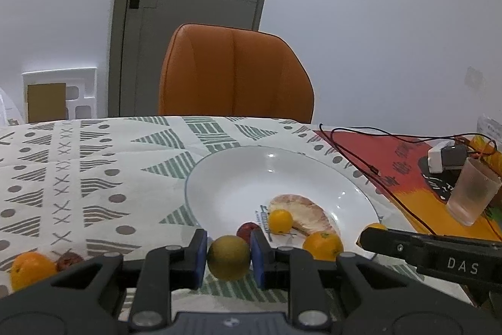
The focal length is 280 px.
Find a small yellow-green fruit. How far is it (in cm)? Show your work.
Position in the image: (228, 259)
Endpoints: (228, 235), (228, 280)
Apparent size = 280 - 235 = 45 px
True size ≈ 2.2 cm
Depth = focal length × true size / apparent size = 280 × 2.2 / 45 = 13.7 cm
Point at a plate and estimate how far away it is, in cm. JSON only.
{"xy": [230, 188], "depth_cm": 31.9}
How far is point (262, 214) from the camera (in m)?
0.303
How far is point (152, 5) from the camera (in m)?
1.343
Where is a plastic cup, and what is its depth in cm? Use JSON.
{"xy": [472, 190], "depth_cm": 35.5}
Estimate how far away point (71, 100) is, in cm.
141.7
